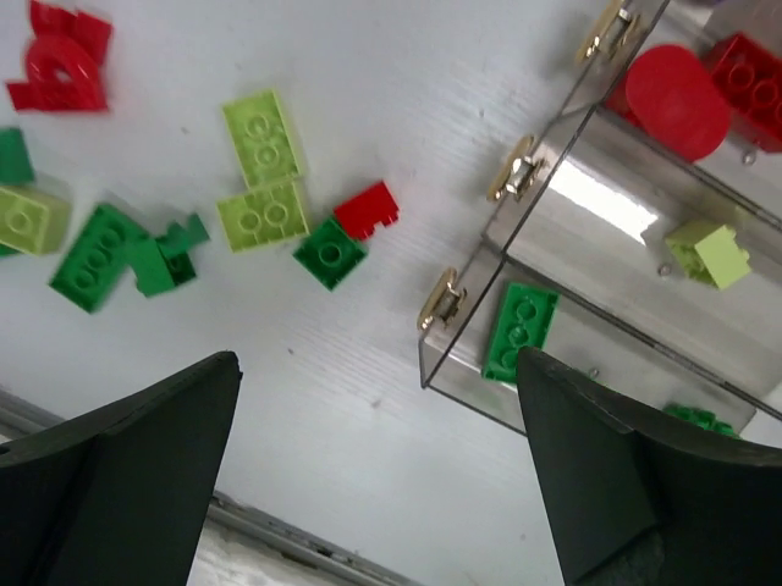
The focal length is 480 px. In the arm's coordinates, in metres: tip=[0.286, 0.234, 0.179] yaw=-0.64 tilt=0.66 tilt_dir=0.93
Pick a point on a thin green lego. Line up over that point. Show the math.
Thin green lego: pixel (262, 216)
Where the gripper would land: (386, 274)
Gap right in the image ≈ -0.069 m
Gap up in the image ≈ 0.038 m
Image right, in the arm's axes = (cos(yaw), sin(yaw)) = (cos(-0.64), sin(-0.64)) = (0.802, -0.597)
Image up, in the arm's axes = (-sin(yaw), cos(yaw)) = (0.597, 0.802)
Move = gap right · image right + gap up · image up = -0.069 · (0.802, -0.597) + 0.038 · (0.597, 0.802) = (-0.033, 0.072) m
Target = tip + move = (0.286, 0.234) + (-0.033, 0.072) = (0.253, 0.306) m
Length of the move = √((-0.033)² + 0.072²) = 0.079 m
Already lined up (within 0.02 m)? 0.079 ≥ 0.02, so no
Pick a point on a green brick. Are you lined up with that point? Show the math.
Green brick: pixel (526, 316)
Where the gripper would land: (386, 274)
Gap right in the image ≈ 0.086 m
Gap up in the image ≈ -0.026 m
Image right, in the arm's axes = (cos(yaw), sin(yaw)) = (cos(-0.64), sin(-0.64)) = (0.802, -0.597)
Image up, in the arm's axes = (-sin(yaw), cos(yaw)) = (0.597, 0.802)
Move = gap right · image right + gap up · image up = 0.086 · (0.802, -0.597) + (-0.026) · (0.597, 0.802) = (0.053, -0.072) m
Target = tip + move = (0.286, 0.234) + (0.053, -0.072) = (0.339, 0.162) m
Length of the move = √(0.053² + (-0.072)²) = 0.089 m
Lined up (within 0.02 m)? 0.089 ≥ 0.02, so no
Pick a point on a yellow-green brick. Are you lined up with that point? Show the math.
Yellow-green brick: pixel (33, 219)
Where the gripper would land: (386, 274)
Gap right in the image ≈ -0.202 m
Gap up in the image ≈ 0.039 m
Image right, in the arm's axes = (cos(yaw), sin(yaw)) = (cos(-0.64), sin(-0.64)) = (0.802, -0.597)
Image up, in the arm's axes = (-sin(yaw), cos(yaw)) = (0.597, 0.802)
Move = gap right · image right + gap up · image up = -0.202 · (0.802, -0.597) + 0.039 · (0.597, 0.802) = (-0.139, 0.152) m
Target = tip + move = (0.286, 0.234) + (-0.139, 0.152) = (0.147, 0.386) m
Length of the move = √((-0.139)² + 0.152²) = 0.206 m
Lined up (within 0.02 m)? 0.206 ≥ 0.02, so no
